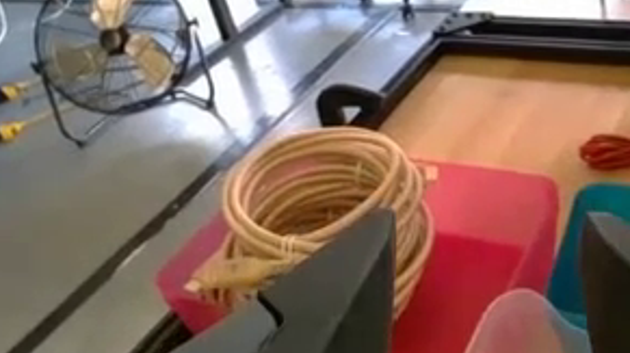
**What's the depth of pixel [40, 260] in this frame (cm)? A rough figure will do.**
About 229 cm

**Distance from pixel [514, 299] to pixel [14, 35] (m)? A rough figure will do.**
About 4.20 m

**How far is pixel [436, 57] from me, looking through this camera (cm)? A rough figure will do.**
About 84 cm

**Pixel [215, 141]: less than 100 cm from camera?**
No

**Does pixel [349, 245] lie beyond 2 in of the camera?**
Yes

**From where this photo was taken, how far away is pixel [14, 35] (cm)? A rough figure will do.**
About 411 cm

